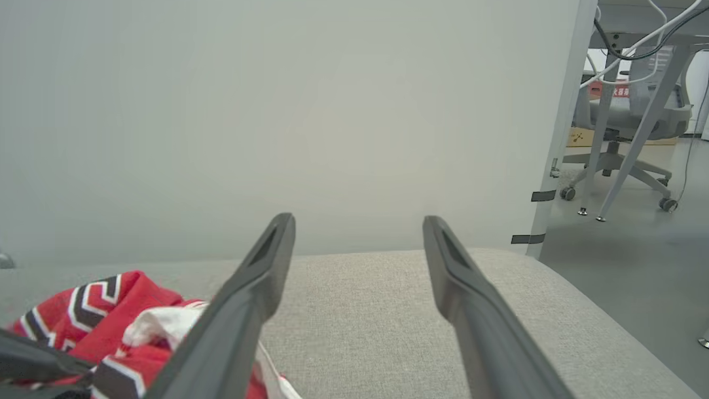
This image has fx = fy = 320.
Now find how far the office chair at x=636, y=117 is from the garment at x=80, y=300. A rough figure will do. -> ~181 cm
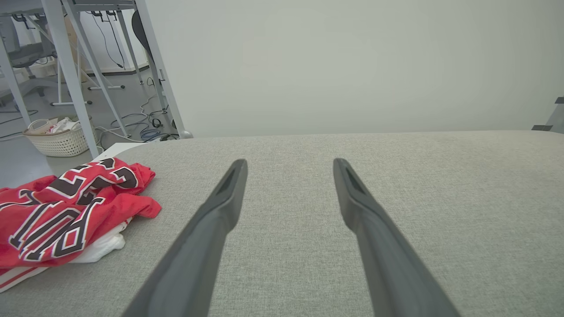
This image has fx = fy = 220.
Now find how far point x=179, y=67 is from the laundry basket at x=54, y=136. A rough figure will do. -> ~93 cm
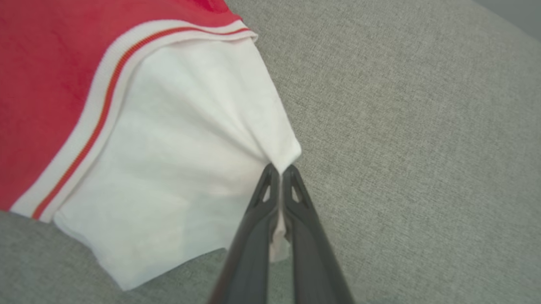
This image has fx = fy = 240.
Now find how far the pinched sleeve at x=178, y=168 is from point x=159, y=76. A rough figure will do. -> ~5 cm
